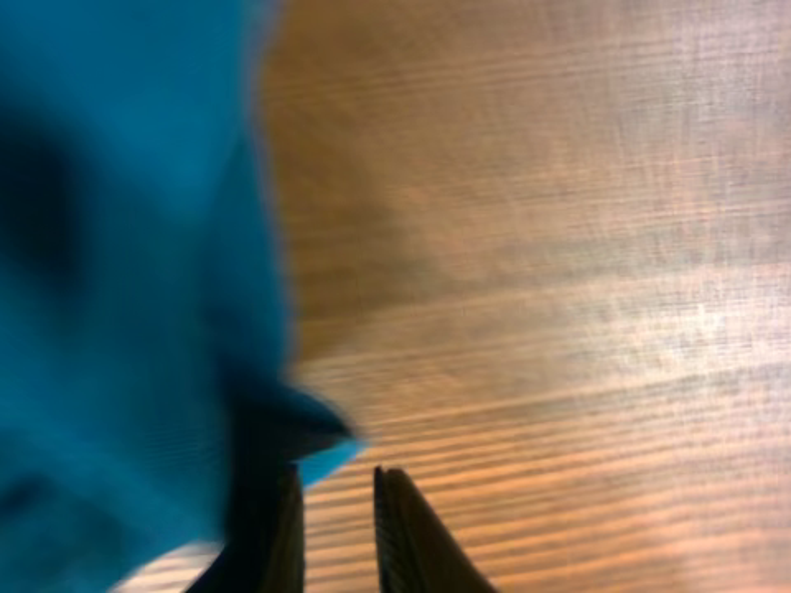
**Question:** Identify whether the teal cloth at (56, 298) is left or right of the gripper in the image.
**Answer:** Left, as far as I can tell.

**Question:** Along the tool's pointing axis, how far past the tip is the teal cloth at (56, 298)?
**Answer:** Looks like 2.3 inches.

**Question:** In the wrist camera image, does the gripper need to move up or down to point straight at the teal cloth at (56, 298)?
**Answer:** Should be up.

